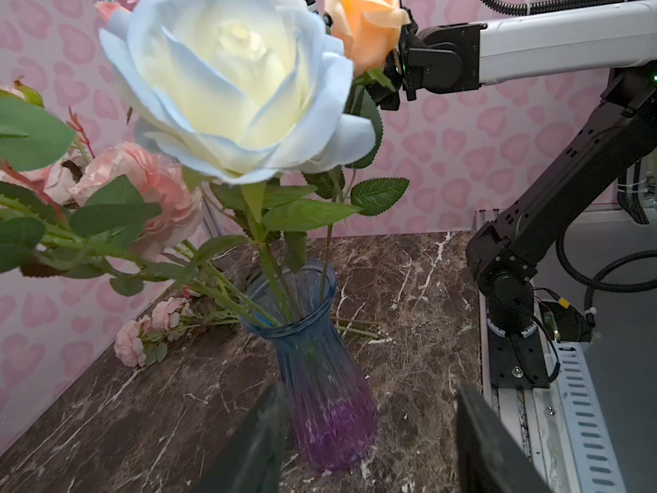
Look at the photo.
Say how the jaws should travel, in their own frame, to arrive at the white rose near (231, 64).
0.042 m to the left; 0.074 m up; 0.051 m forward
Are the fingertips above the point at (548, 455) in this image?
Yes
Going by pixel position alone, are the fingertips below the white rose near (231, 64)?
Yes
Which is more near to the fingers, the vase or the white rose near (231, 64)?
The white rose
